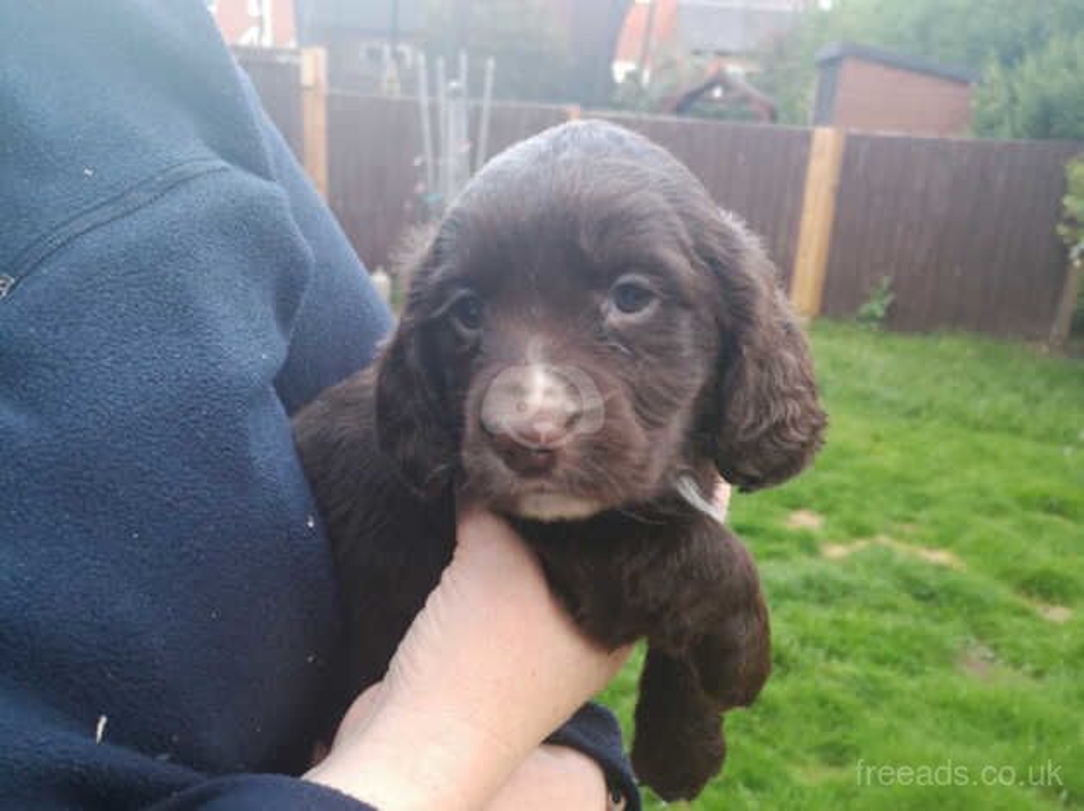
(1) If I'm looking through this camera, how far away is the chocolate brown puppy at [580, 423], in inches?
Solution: About 18.5 inches
